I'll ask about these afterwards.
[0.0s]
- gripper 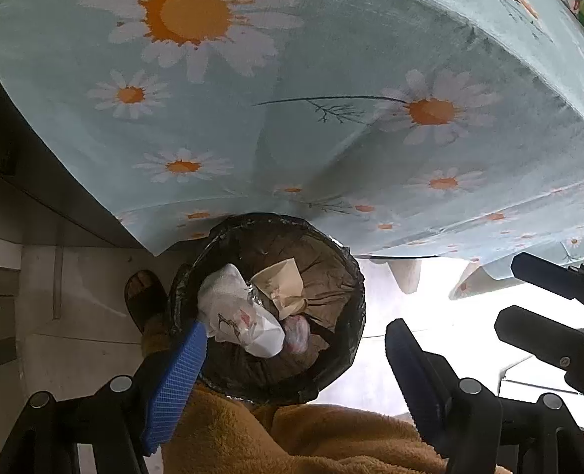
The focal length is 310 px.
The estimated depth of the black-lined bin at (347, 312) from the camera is 41.3 centimeters.
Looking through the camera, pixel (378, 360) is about 98.2 centimeters away.
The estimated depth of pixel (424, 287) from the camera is 106.4 centimeters.
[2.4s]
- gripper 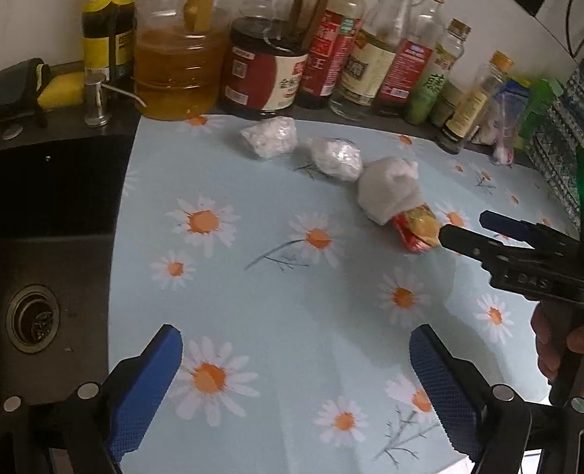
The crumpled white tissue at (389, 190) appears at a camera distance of 28.7 centimeters.
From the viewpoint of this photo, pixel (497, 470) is 4.1 centimeters away.
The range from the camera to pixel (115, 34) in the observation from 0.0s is 6.9 centimeters.
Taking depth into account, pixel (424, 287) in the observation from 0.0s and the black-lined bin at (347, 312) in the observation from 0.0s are 77.8 centimeters apart.
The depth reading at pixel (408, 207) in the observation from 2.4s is 28.9 centimeters.
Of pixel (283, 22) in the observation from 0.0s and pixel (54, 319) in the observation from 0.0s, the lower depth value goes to pixel (283, 22) in the observation from 0.0s.
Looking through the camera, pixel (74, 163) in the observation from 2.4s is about 31.0 centimeters away.
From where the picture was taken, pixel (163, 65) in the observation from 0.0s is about 9.0 centimeters away.
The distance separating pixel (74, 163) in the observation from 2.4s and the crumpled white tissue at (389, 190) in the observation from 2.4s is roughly 37.3 centimeters.
